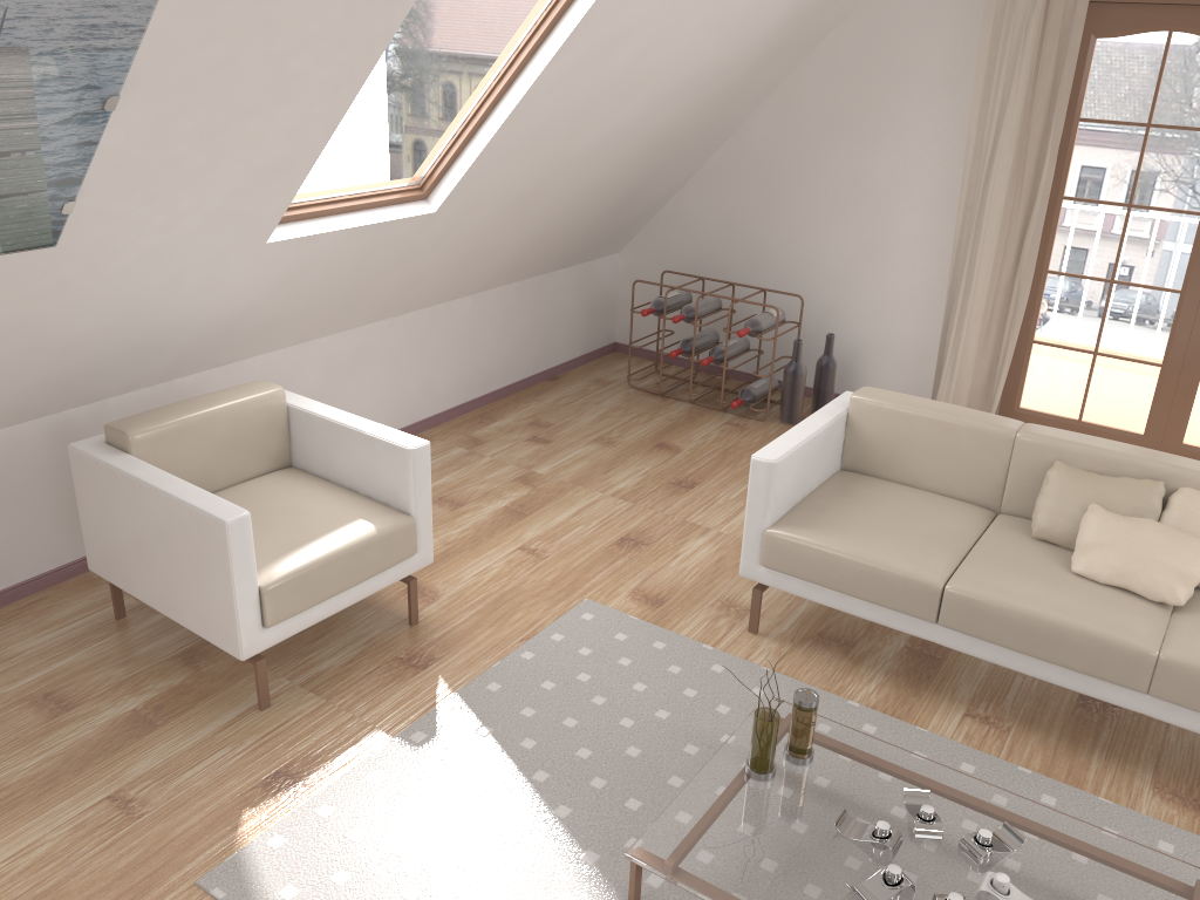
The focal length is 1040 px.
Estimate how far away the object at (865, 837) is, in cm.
236.3
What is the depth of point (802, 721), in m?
2.548
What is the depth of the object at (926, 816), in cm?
243.0
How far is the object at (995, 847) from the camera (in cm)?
234.9
